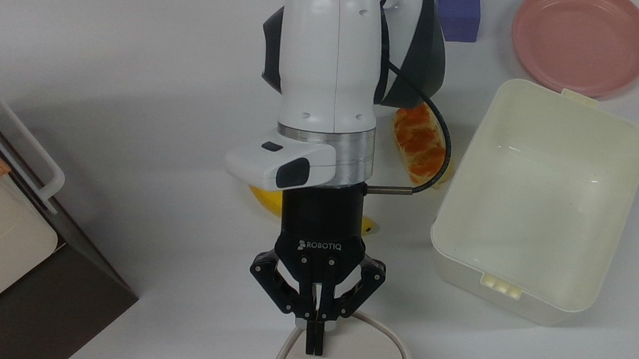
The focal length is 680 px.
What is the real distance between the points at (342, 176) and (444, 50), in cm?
18.0
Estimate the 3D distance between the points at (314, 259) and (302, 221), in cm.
5.1
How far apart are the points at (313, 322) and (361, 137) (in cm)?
19.9
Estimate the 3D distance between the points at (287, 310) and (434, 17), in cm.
31.7
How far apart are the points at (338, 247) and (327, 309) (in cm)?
6.4
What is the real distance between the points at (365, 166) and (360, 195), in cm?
3.2
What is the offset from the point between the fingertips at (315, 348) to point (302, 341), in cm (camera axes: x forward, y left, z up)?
-1.0, 1.1, 0.9
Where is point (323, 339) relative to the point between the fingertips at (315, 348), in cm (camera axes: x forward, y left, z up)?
-1.0, -1.0, 1.2
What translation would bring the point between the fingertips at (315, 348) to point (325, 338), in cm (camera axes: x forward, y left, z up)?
-1.0, -1.2, 1.3
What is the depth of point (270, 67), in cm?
62.3
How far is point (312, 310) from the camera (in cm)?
65.6
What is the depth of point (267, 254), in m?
0.641
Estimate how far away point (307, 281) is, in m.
0.634
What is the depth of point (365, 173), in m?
0.602
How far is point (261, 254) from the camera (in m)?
0.652
